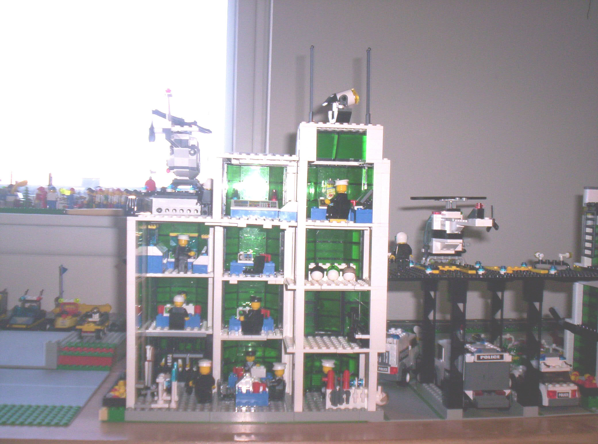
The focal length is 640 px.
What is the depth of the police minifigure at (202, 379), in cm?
63.7
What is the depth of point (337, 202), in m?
0.624
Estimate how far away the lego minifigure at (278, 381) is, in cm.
64.2
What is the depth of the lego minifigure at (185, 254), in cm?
68.4
